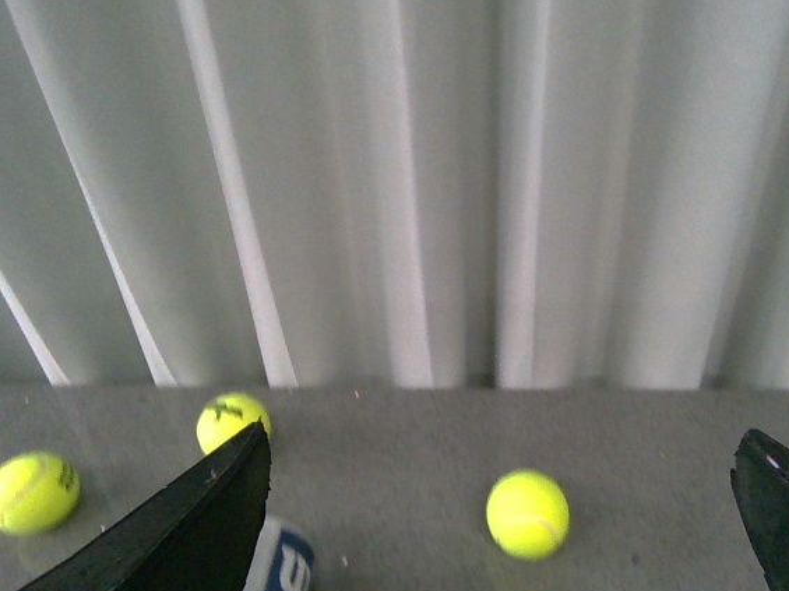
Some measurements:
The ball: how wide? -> 7 centimeters, roughly.
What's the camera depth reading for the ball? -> Its depth is about 44 centimeters.
